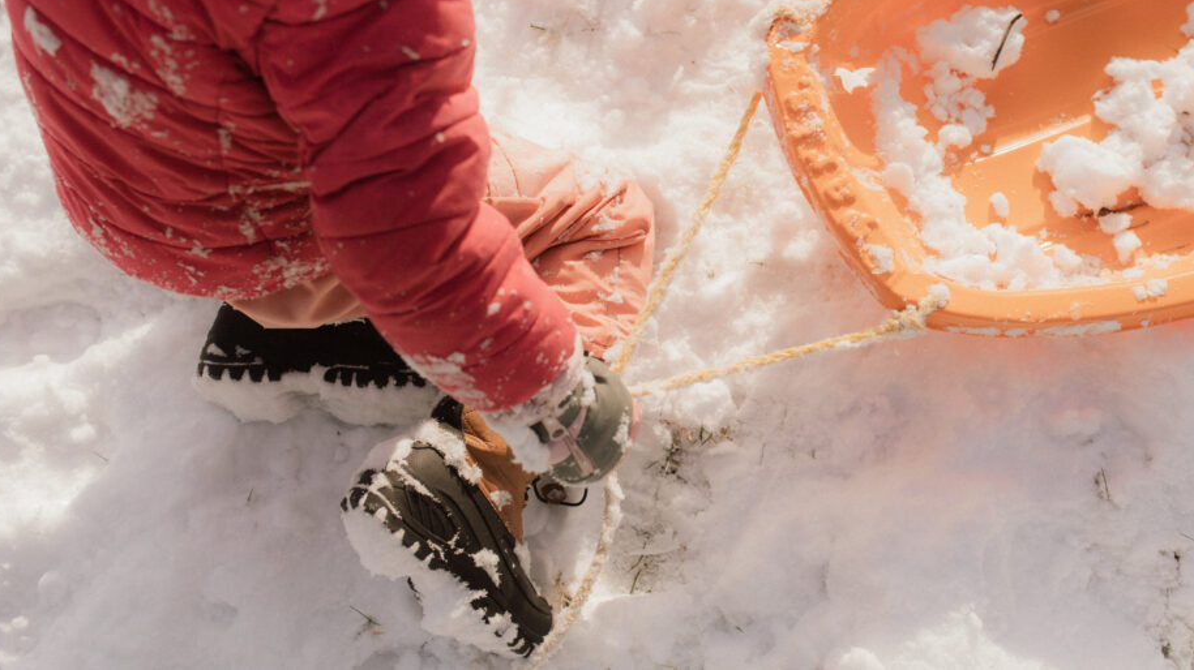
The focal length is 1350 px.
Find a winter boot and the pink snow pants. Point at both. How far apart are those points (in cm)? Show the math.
Winter boot: pixel (450, 529), depth ≈ 110.3 cm
Pink snow pants: pixel (552, 231), depth ≈ 117.7 cm
Offset across the image ≈ 25.7 cm
Depth offset = 117.7 - 110.3 = 7.4 cm
Distance = sqrt(offset across the image^2 + depth offset^2) = sqrt(25.7^2 + 7.4^2) = 26.7 cm
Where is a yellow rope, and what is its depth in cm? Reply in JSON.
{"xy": [799, 351], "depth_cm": 117.7}
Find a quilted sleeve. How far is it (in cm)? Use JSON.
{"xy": [407, 154], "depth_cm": 84.1}
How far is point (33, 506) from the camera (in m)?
1.239
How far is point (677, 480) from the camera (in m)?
1.258
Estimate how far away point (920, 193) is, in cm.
127.7
